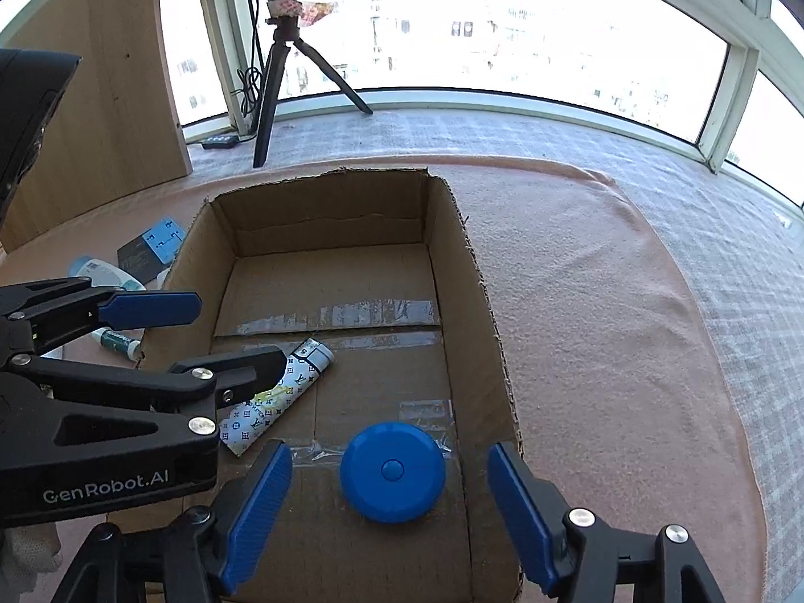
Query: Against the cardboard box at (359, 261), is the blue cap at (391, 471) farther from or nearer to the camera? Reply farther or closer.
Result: Closer
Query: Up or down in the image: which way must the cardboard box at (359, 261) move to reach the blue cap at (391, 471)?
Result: Down
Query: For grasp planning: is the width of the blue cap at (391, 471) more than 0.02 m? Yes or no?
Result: Yes
